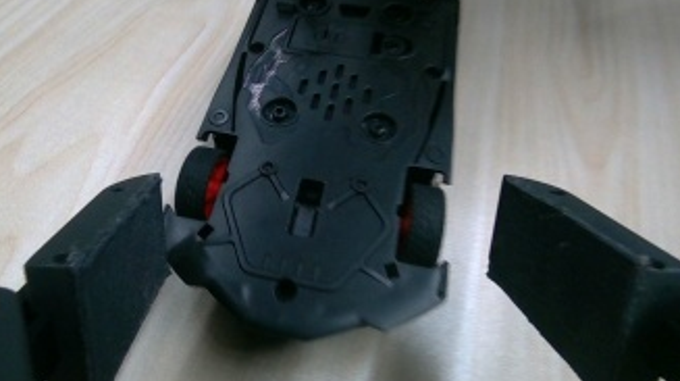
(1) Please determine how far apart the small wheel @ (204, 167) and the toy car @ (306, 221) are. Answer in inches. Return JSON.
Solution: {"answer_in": 1.0}
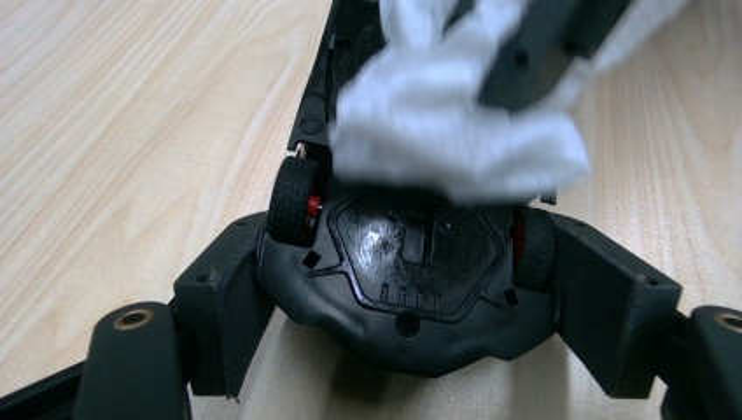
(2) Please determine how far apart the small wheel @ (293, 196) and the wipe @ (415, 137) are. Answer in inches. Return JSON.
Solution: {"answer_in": 1.1}
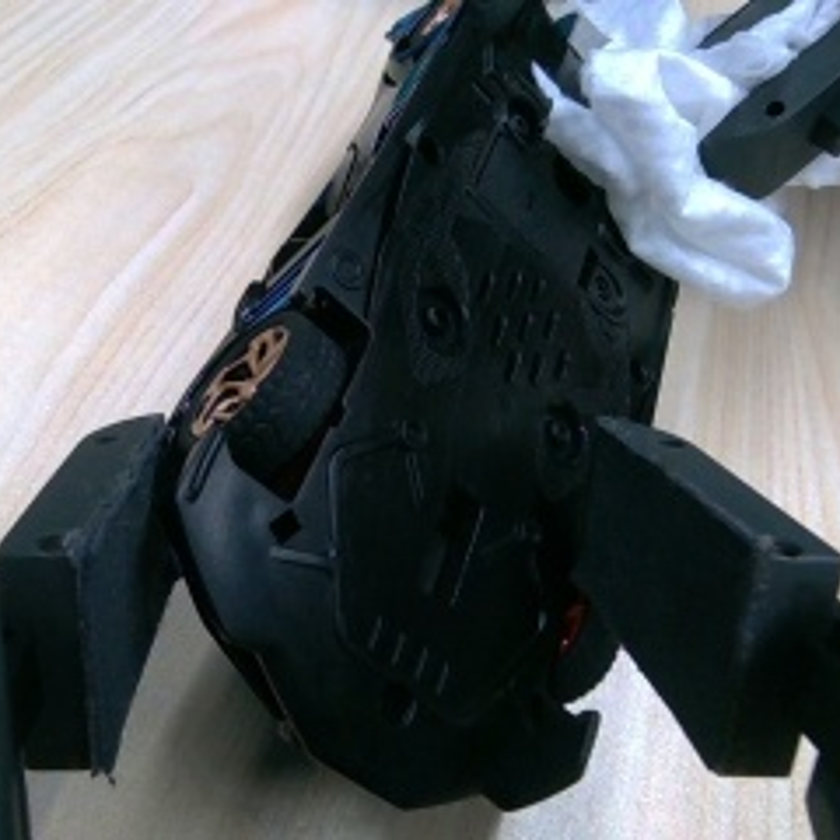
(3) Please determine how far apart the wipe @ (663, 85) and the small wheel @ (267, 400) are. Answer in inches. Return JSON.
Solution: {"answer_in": 3.6}
